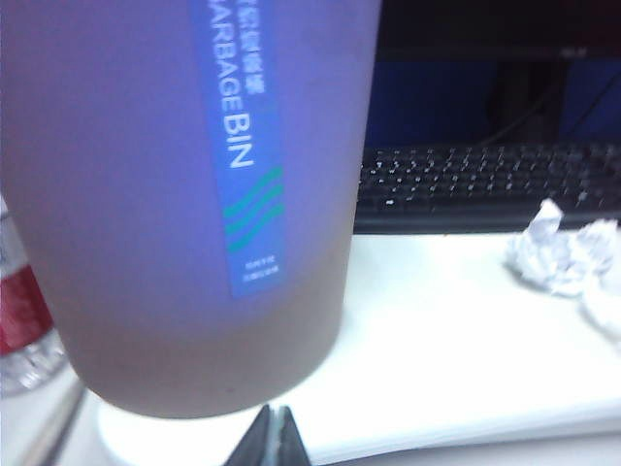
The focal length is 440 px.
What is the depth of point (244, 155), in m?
0.157
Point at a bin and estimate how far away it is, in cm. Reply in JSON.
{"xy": [176, 194], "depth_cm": 15.5}
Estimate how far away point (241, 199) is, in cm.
16.5
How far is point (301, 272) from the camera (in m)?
0.203
